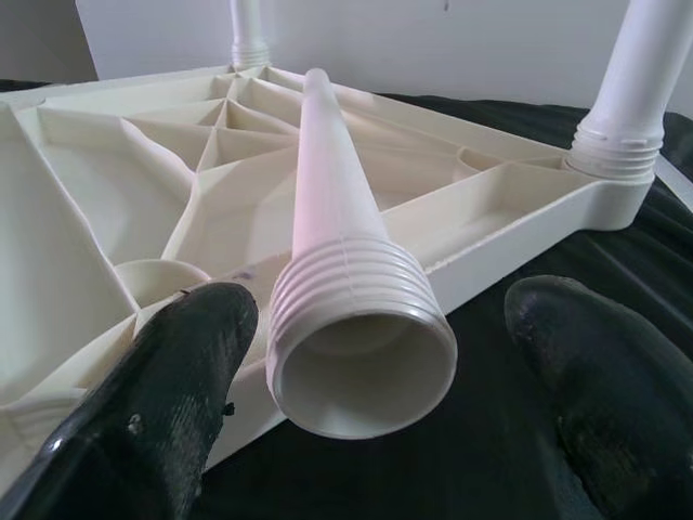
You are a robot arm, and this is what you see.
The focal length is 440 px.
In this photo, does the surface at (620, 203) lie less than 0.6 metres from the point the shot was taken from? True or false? true
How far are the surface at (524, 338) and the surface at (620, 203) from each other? 0.246 metres
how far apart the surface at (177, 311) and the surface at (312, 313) 0.033 metres
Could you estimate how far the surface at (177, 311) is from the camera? 0.077 metres
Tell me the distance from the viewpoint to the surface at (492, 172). 0.296 metres
